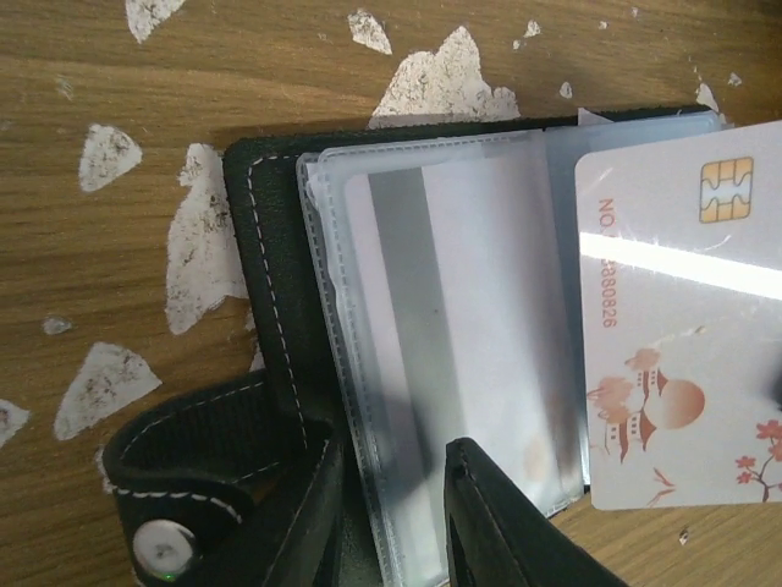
> Which direction, right or left, gets the round metal stud at pixel (x=164, y=544) over to the white VIP card at pixel (x=679, y=217)? Return JSON.
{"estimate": "right"}
> To widen the gap from the white VIP card at pixel (x=679, y=217), which vertical direction should the gripper move in the picture? Return JSON.
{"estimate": "down"}
> Take the round metal stud at pixel (x=164, y=544) as the reference point: in the frame, is the white VIP card at pixel (x=679, y=217) up or down from it? Return JSON.
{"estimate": "up"}
